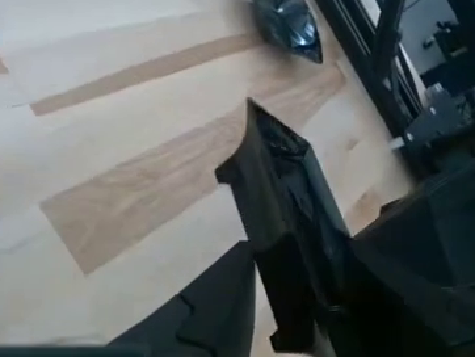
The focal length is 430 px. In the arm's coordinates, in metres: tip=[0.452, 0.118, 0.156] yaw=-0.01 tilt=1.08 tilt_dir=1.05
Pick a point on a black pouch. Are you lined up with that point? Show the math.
Black pouch: at (280, 197)
Where the gripper would land if it went straight down: (300, 260)
Error right in the picture ≈ -0.016 m
Error up in the picture ≈ 0.009 m
Picture right, in the arm's axes = (cos(yaw), sin(yaw)) = (cos(-0.01), sin(-0.01)) = (1.000, -0.010)
Picture up, in the arm's axes = (-sin(yaw), cos(yaw)) = (0.010, 1.000)
Move = error right × picture right + error up × picture up = -0.016 × (1.000, -0.010) + 0.009 × (0.010, 1.000) = (-0.016, 0.009) m
Target = tip + move = (0.452, 0.118) + (-0.016, 0.009) = (0.436, 0.127) m
Length of the move = √((-0.016)² + 0.009²) = 0.018 m
Lined up (within 0.02 m)? 0.018 < 0.02, so yes
